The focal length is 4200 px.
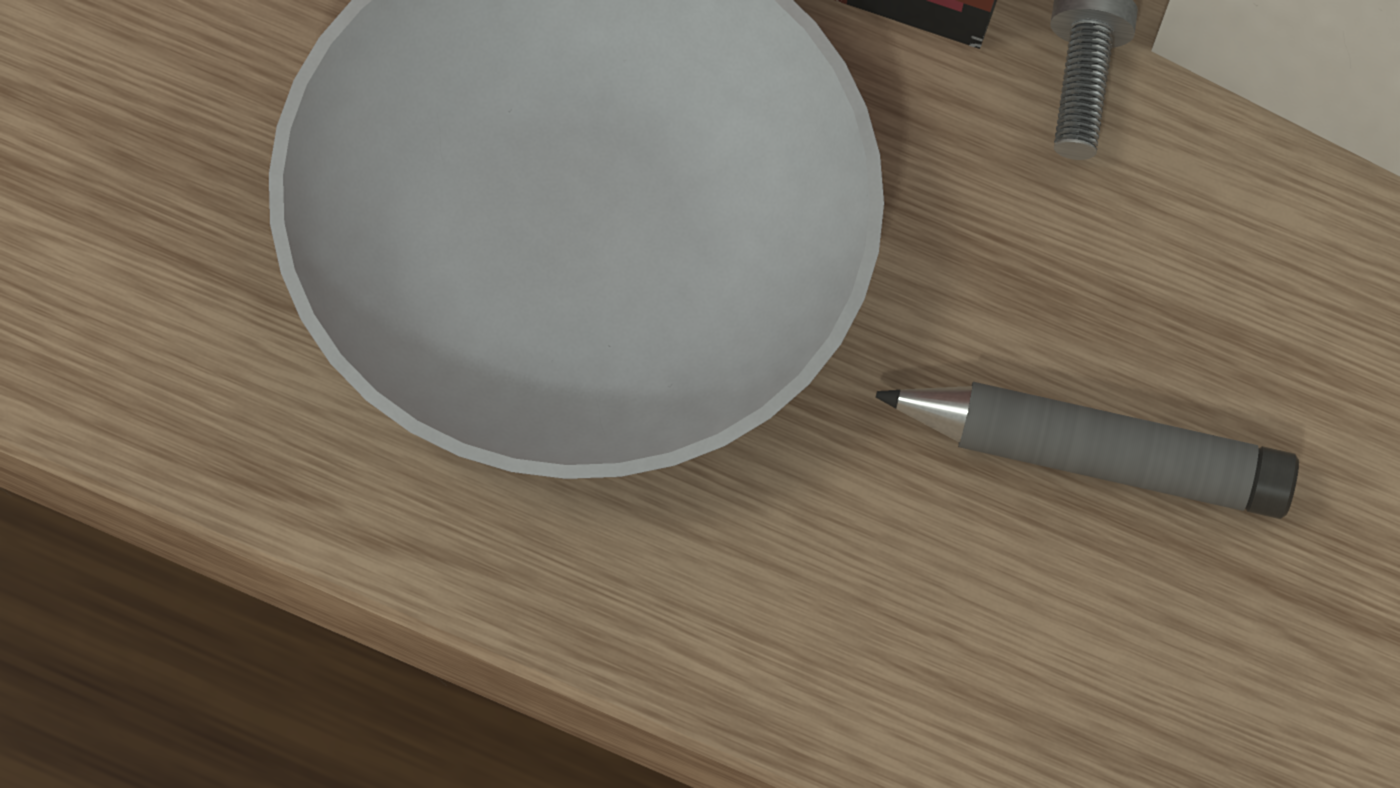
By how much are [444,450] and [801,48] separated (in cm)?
11.7

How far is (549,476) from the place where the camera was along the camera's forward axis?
873 millimetres

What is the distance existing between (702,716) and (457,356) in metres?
0.095

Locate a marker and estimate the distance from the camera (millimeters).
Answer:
[1106, 445], 902 millimeters

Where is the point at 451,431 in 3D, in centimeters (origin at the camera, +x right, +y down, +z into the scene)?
(-5.2, 0.8, 88.3)

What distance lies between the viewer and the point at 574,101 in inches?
36.79

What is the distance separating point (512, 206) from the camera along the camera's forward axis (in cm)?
92.5

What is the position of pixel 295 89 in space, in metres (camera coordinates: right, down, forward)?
(-0.087, -0.065, 0.901)

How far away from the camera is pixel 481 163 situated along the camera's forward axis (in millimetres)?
928

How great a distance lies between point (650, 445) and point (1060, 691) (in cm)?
10.2

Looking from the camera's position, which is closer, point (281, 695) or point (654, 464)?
point (654, 464)

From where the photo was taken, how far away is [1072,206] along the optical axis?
937 mm

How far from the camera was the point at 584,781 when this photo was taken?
1.569 m

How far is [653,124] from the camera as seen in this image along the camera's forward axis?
3.063ft

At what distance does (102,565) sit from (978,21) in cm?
72.8

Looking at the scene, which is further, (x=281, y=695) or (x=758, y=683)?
(x=281, y=695)

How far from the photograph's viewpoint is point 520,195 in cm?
92.6

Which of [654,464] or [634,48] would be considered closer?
[654,464]
